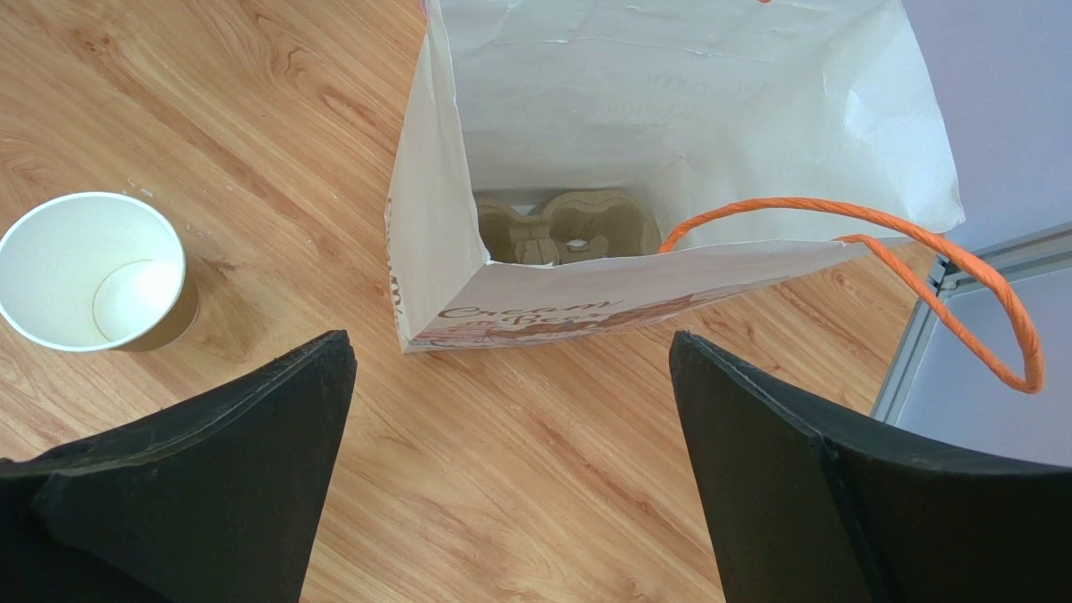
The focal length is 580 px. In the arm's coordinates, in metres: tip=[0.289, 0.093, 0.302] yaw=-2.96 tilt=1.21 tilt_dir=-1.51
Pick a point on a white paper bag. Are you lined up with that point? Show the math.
White paper bag: at (643, 84)
Where the gripper would land, going straight down: (399, 422)
Error right in the picture ~ 0.101 m
Error up in the picture ~ 0.167 m
Picture right, in the arm's axes = (cos(yaw), sin(yaw)) = (cos(-2.96), sin(-2.96)) = (-0.984, -0.181)
Picture up, in the arm's axes = (-sin(yaw), cos(yaw)) = (0.181, -0.984)
Move = error right * picture right + error up * picture up = 0.101 * (-0.984, -0.181) + 0.167 * (0.181, -0.984) = (-0.069, -0.183) m
Goal = tip + move = (0.289, 0.093) + (-0.069, -0.183) = (0.220, -0.090) m
Distance to move = sqrt((-0.069)**2 + (-0.183)**2) = 0.196 m
Lined up (within 0.02 m)? 0.196 >= 0.02, so no
